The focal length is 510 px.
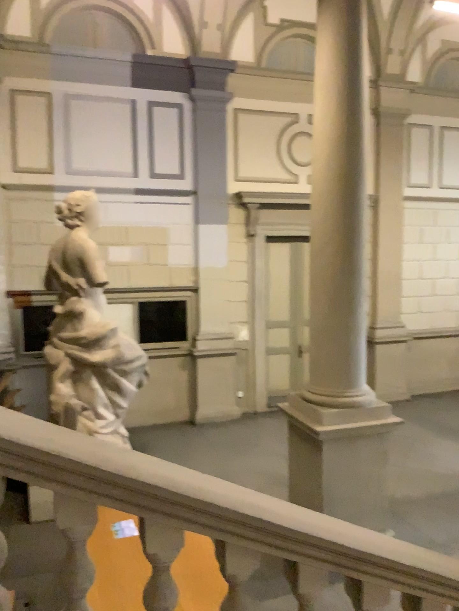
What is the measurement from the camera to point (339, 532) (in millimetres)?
1892

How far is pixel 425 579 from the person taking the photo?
1.91 m

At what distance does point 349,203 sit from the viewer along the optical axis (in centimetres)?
466

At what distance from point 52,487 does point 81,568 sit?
1.00 feet

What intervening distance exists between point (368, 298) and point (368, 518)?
6.47 ft

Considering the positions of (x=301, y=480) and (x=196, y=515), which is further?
(x=301, y=480)

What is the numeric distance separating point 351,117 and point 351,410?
8.78 ft

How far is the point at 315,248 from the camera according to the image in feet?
15.3

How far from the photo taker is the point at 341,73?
4570 mm

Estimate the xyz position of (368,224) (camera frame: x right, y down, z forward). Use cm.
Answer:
(128, -74, 476)

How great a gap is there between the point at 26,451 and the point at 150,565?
26.5 inches

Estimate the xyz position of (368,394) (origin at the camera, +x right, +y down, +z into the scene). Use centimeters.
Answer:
(131, 86, 488)

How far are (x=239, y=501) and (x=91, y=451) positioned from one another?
1.71 feet

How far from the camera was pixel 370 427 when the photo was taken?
4676 millimetres

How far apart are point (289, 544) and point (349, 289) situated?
3.22 metres

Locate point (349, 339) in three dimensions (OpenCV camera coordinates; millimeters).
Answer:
(1101, 328, 4750)

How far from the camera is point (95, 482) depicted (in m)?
1.54

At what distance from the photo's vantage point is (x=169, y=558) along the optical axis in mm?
1771

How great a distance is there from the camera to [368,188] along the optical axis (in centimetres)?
474
